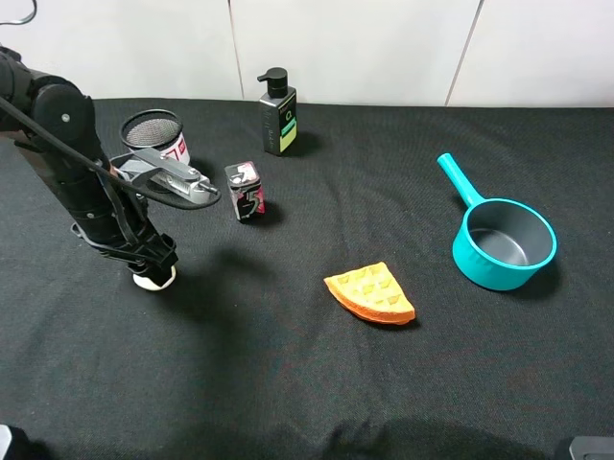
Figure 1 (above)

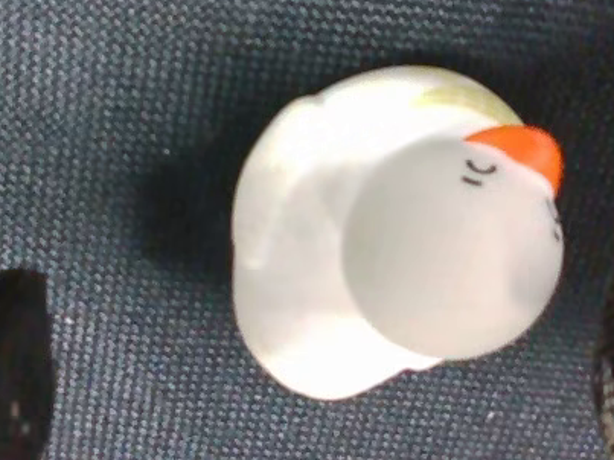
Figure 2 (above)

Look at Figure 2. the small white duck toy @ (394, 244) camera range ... 112 millimeters
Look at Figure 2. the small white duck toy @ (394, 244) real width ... 45 millimeters
